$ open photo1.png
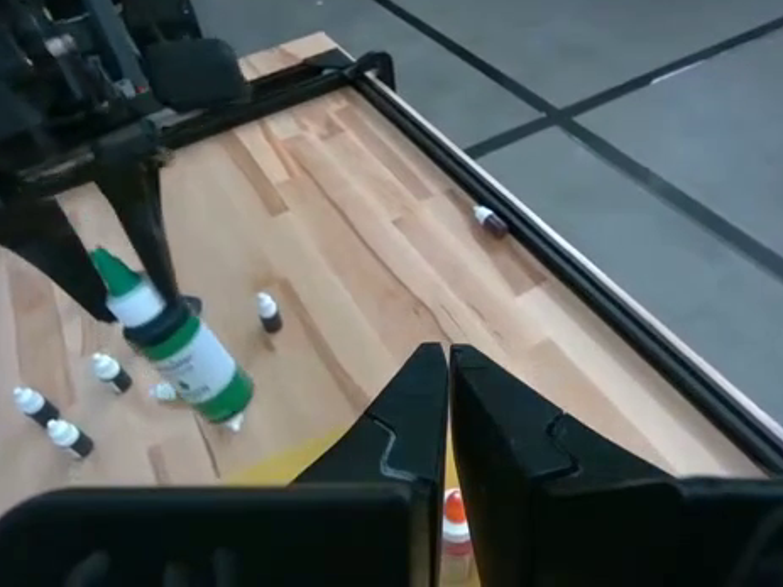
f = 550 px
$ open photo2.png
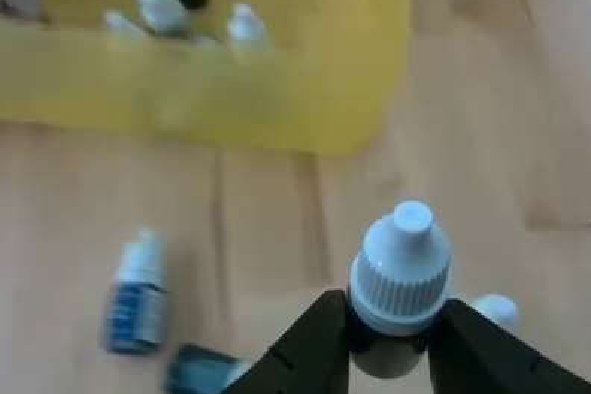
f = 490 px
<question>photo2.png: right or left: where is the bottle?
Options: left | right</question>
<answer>left</answer>
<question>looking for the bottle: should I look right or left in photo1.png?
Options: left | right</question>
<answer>left</answer>
